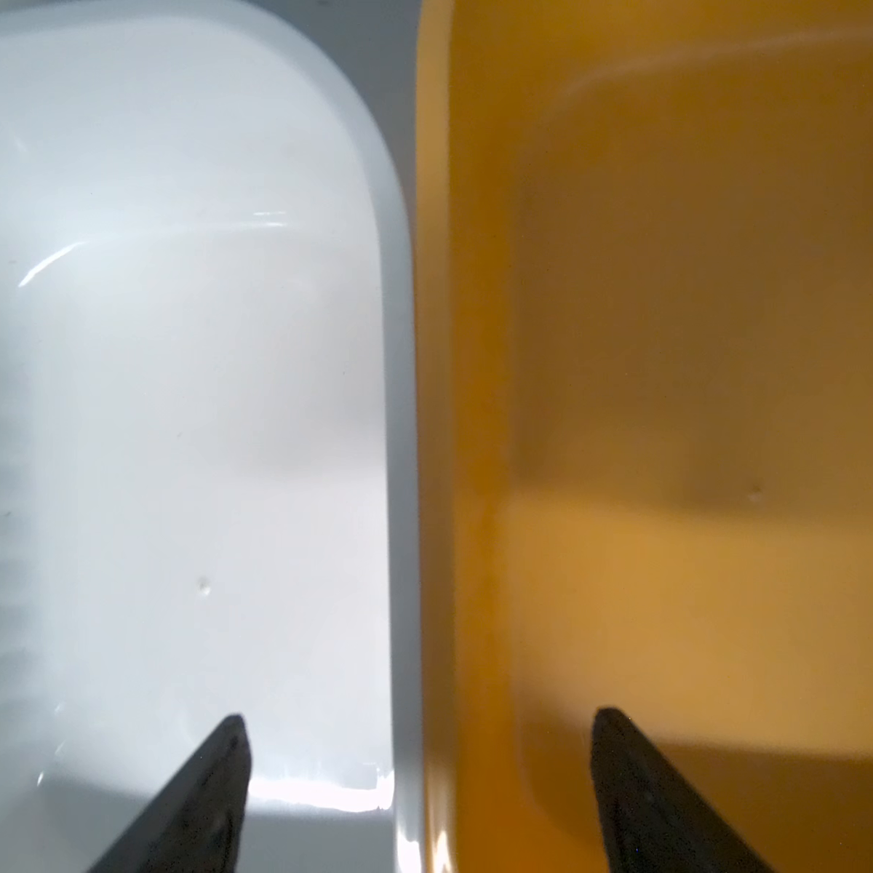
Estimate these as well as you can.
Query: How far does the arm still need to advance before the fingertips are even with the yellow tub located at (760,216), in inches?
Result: Estimated 3.1 inches.
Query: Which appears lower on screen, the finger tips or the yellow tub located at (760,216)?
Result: The finger tips are lower in the image.
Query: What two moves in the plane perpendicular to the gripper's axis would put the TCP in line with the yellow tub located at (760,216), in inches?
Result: You'd move 3.6 inches right and 3.2 inches up.
